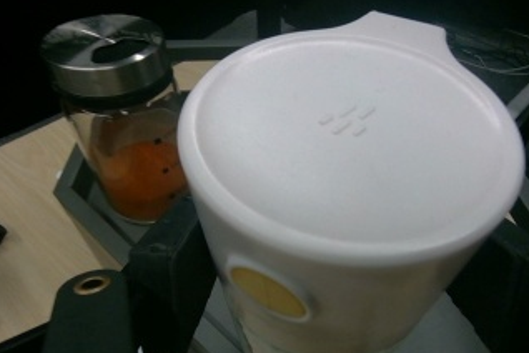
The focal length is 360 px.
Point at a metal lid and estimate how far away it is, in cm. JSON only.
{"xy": [102, 52], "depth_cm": 15.5}
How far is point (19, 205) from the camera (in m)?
0.400
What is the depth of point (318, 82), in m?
0.070
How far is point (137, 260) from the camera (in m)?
0.069
